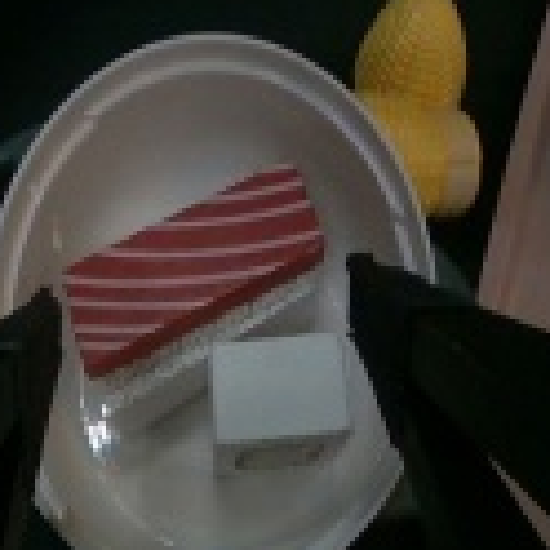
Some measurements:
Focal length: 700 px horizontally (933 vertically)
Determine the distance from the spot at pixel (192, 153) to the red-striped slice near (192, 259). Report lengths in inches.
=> About 1.1 inches.
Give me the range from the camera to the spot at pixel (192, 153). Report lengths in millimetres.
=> About 209 millimetres.
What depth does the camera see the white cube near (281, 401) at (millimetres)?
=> About 182 millimetres.
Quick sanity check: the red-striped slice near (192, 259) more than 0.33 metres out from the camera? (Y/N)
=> N.
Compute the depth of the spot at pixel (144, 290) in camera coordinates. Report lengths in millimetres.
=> About 192 millimetres.
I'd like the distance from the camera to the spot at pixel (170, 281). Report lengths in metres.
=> About 0.193 metres.
